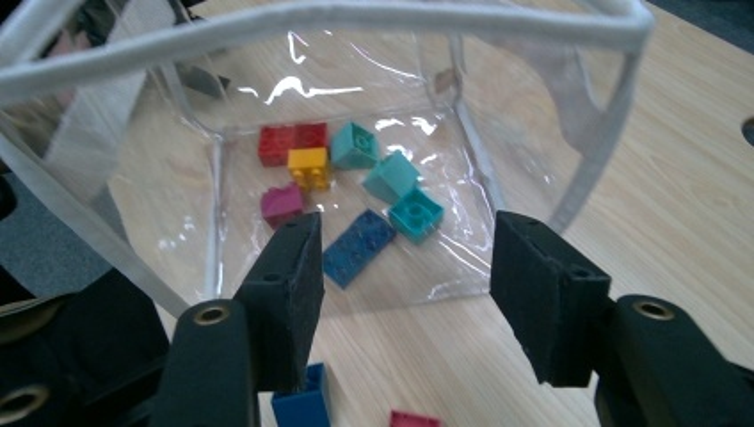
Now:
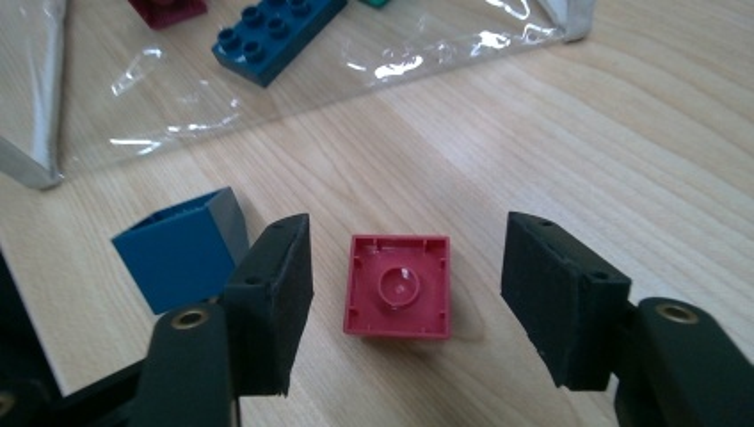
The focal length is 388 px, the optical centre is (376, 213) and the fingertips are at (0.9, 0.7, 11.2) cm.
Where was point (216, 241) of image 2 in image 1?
[322, 411]
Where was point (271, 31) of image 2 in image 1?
[351, 258]
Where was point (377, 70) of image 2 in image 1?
[410, 290]
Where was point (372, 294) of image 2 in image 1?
out of view
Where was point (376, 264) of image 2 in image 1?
out of view
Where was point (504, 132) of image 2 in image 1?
[479, 348]
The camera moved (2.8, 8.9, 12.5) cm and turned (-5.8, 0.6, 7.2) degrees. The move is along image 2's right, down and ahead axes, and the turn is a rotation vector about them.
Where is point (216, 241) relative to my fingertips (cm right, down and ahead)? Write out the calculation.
Match in image 1: (322, 411)
Lens distortion: small
Without the rotation = (322, 411) rotated by (5.8, -0.6, -7.2) degrees = (342, 369)
Parallax in y = 369 - 241 = 128 px
Pixels from centre = 369 - 213 = 156 px
Depth = (focal length * move down - pixels from centre * move ahead) / parallax = (388 * 8.9 - 156 * 12.5) / 128 = (3453.2 - 1950) / 128 = 1503.2 / 128 = 11.7 cm
Right of the camera = (x - centre x) * depth / focal length = (216 - 376) * 11.7 / 388 = -4.8 cm
Down from the camera = (y - centre y) * depth / focal length = (241 - 213) * 11.7 / 388 = 0.8 cm
From the fingertips = (right, down, depth) - fingertips = (-4.8, 0.8, 11.7) - (0.9, 0.7, 11.2) = (-5.7, 0.1, 0.5) cm
Would closing now pinch that exact spot? no
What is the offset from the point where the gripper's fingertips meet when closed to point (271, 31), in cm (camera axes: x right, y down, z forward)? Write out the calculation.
Match in image 1: (351, 258)
Lens distortion: small
Without the rotation = (351, 258) rotated by (5.8, -0.6, -7.2) degrees = (350, 222)
Parallax in y = 222 - 31 = 191 px
Pixels from centre = 222 - 213 = 9 px
Depth = (focal length * move down - pixels from centre * move ahead) / parallax = (388 * 8.9 - 9 * 12.5) / 191 = (3453.2 - 112.5) / 191 = 3340.7 / 191 = 17.5 cm
Right of the camera = (x - centre x) * depth / focal length = (271 - 376) * 17.5 / 388 = -4.7 cm
Down from the camera = (y - centre y) * depth / focal length = (31 - 213) * 17.5 / 388 = -8.2 cm
From the fingertips = (right, down, depth) - fingertips = (-4.7, -8.2, 17.5) - (0.9, 0.7, 11.2) = (-5.6, -8.9, 6.3) cm
Would closing now pinch that exact spot? no
